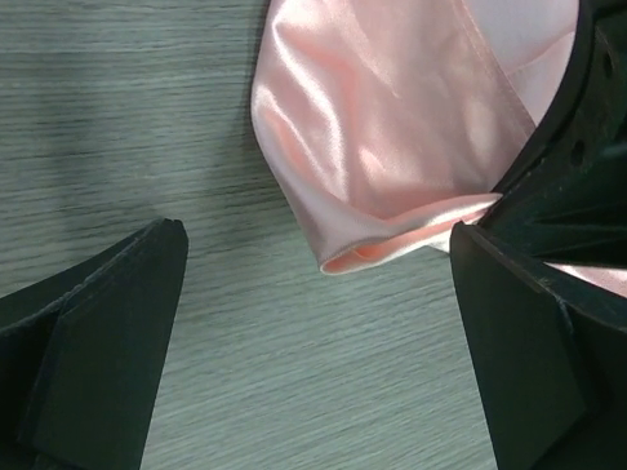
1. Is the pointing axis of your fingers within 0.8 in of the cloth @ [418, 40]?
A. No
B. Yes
A. No
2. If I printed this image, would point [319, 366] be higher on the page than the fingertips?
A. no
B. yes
A. no
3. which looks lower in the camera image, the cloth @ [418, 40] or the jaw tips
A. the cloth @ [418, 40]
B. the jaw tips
B. the jaw tips
